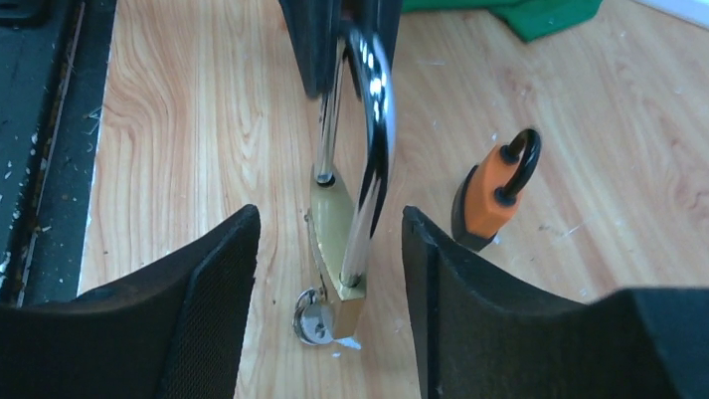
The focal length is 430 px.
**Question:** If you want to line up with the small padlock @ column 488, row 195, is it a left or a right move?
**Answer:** right

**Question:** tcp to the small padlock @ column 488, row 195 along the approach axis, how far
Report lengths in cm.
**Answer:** 3.9

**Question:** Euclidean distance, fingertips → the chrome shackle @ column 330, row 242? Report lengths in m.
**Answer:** 0.009

